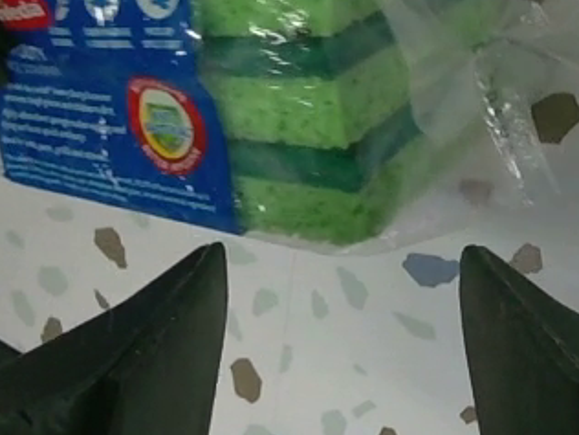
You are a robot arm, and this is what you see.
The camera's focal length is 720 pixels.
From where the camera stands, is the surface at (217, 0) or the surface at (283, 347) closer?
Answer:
surface at (217, 0)
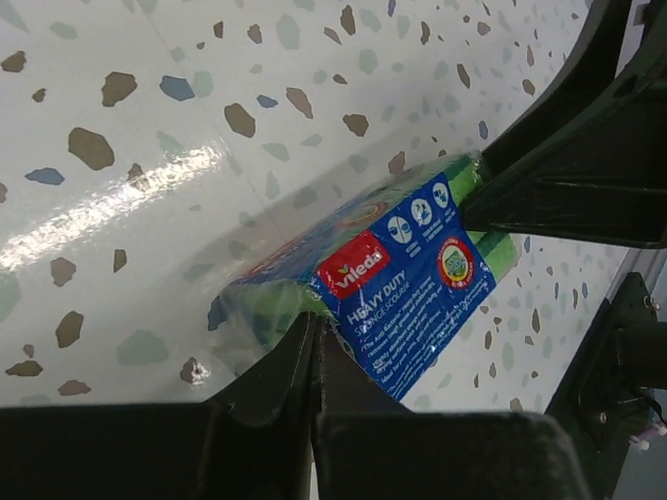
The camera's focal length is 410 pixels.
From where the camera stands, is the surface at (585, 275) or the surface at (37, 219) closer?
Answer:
surface at (37, 219)
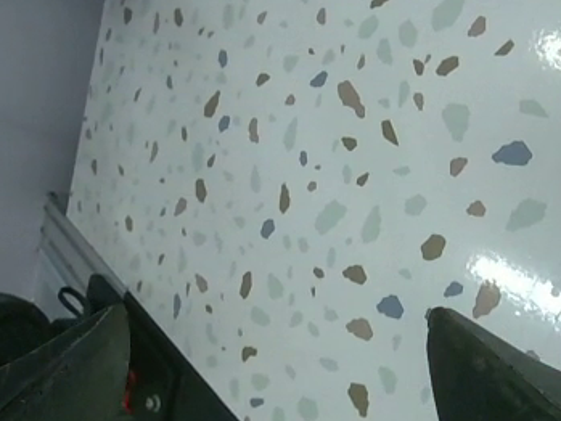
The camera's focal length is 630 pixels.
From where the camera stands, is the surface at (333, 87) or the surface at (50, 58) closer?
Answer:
surface at (333, 87)
